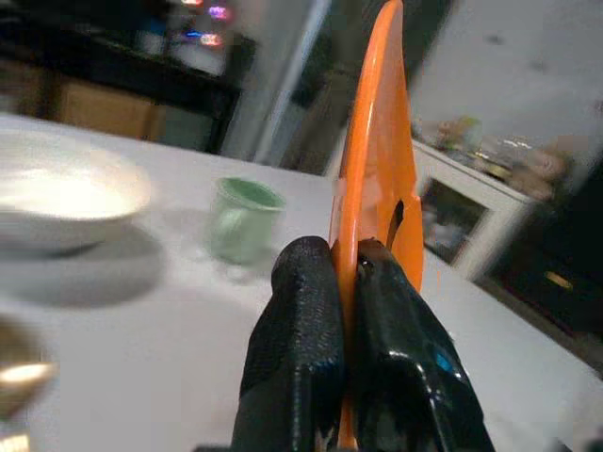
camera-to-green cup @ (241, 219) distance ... 44.0cm
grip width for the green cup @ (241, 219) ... 7.2cm
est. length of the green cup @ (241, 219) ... 11.1cm
